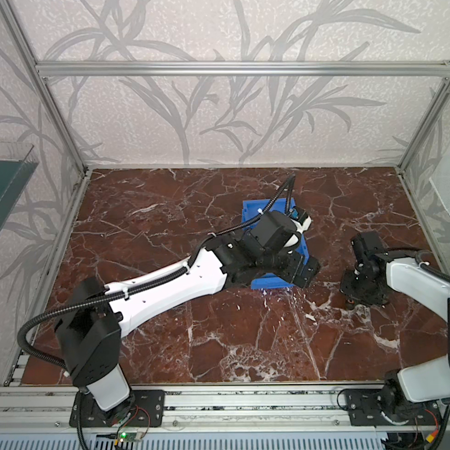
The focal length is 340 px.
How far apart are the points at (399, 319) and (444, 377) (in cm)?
37.2
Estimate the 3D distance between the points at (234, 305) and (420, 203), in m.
0.765
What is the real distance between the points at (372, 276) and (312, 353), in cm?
27.5
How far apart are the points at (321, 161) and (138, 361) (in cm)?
90.4
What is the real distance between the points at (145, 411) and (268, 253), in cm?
46.8
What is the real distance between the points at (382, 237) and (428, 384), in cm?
52.5
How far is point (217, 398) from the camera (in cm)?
76.9
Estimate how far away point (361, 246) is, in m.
0.780
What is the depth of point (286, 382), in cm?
79.6
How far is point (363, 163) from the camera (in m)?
1.285
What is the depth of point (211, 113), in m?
1.107
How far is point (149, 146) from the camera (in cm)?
120.9
